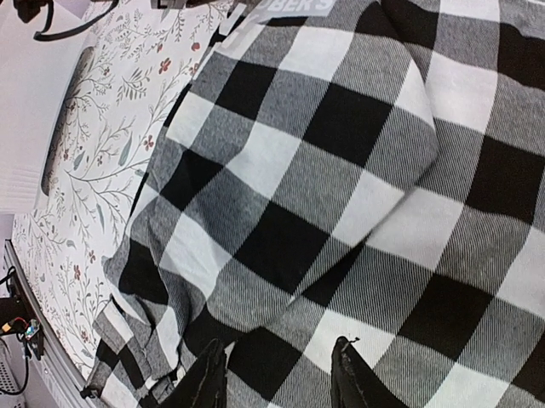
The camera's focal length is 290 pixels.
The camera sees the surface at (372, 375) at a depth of 6.6 cm.
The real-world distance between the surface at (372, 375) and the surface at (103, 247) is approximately 27.2 cm.
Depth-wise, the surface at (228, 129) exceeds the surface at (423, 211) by 3.9 cm.
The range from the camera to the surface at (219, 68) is 18.1 cm.
